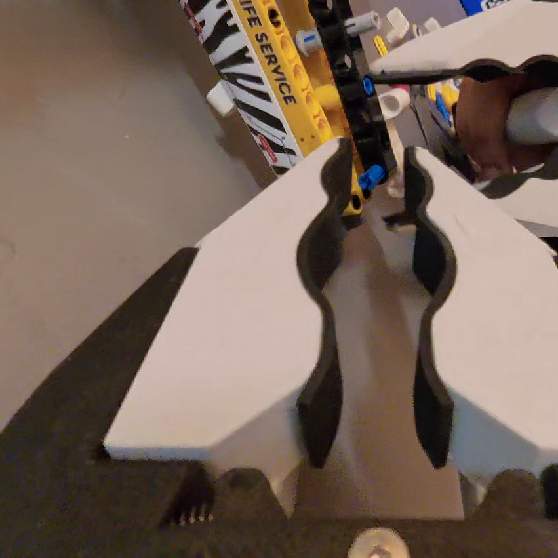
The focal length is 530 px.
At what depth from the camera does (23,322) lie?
0.124 meters

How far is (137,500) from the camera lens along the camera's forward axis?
67 mm

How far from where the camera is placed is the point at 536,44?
149 mm

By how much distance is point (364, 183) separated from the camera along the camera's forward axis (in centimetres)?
14.3

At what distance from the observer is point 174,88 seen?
6.84 inches

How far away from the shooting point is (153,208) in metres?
0.153

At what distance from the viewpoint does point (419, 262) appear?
0.352ft

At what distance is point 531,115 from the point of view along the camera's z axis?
0.201m
